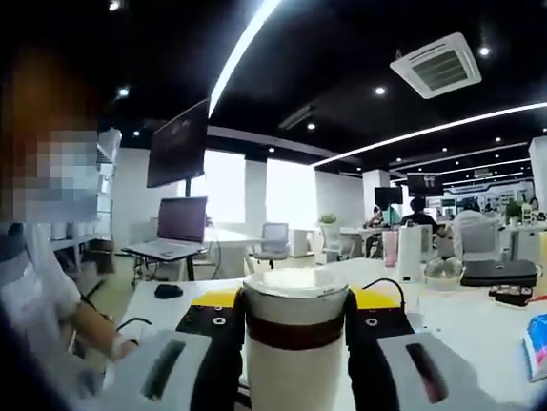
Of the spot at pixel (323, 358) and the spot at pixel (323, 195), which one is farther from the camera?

spot at pixel (323, 195)

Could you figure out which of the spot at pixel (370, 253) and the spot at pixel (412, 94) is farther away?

spot at pixel (370, 253)

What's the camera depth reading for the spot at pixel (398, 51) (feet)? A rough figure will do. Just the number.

5

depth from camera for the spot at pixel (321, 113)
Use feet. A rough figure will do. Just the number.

11

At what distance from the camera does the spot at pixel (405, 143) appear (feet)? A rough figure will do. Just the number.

13

